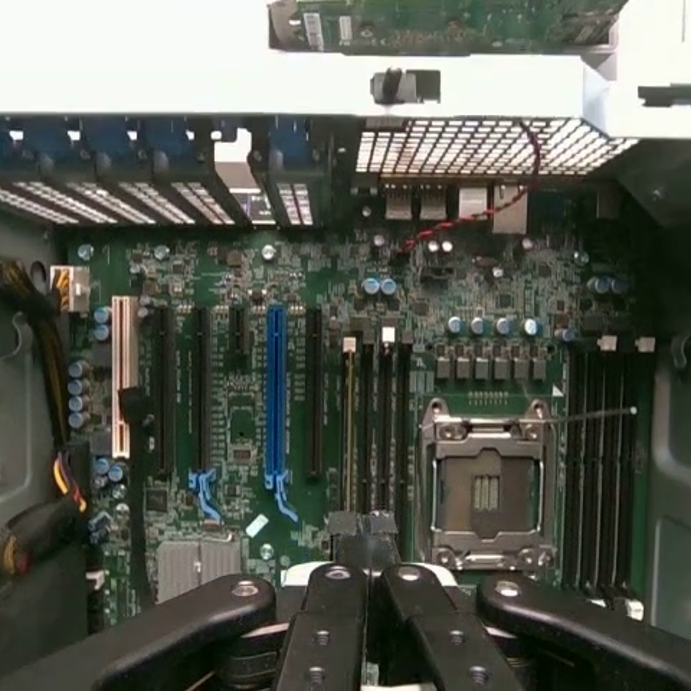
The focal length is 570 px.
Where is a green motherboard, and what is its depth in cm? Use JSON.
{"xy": [416, 28], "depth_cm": 26.9}
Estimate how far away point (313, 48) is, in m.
0.286
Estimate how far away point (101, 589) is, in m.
0.320
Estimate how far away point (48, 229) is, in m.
0.304
